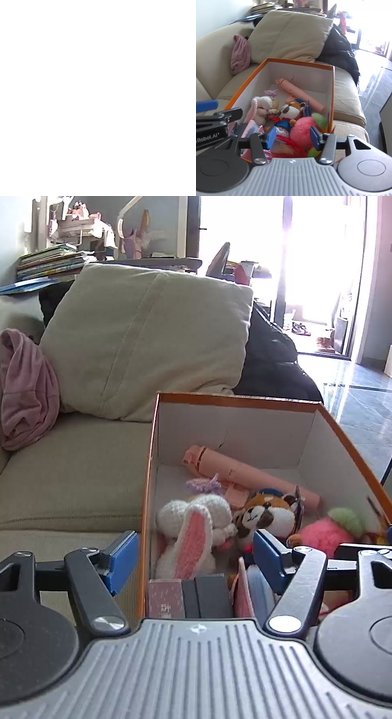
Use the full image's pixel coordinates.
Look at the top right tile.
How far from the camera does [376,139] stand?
0.650 m

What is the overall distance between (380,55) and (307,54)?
259.9 cm

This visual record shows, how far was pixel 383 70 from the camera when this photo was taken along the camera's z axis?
146.0 centimetres

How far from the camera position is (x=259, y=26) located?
0.558 m

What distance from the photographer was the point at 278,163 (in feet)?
0.178

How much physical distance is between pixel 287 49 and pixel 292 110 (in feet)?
1.080

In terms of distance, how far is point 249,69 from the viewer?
1.808ft

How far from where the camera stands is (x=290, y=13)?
529 mm

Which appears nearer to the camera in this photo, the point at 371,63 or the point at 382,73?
the point at 382,73

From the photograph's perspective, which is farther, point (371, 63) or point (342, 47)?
point (371, 63)

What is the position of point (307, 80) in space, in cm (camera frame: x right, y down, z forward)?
(4.4, -5.7, 37.0)

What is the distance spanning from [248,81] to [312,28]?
16.40 inches

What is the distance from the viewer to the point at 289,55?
47.9 centimetres

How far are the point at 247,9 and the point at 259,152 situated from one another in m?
1.268

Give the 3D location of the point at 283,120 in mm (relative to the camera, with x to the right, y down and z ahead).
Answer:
(-25, 54, 265)

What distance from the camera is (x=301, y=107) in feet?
0.966

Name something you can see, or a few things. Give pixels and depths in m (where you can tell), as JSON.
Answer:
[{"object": "red panda plush", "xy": [292, 110], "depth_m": 0.272}, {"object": "white bunny plush", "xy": [262, 105], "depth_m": 0.273}, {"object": "pink fuzzy ball", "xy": [303, 130]}, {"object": "pink tube", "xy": [299, 93], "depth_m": 0.348}, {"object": "black jacket", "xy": [339, 50], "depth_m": 0.534}]
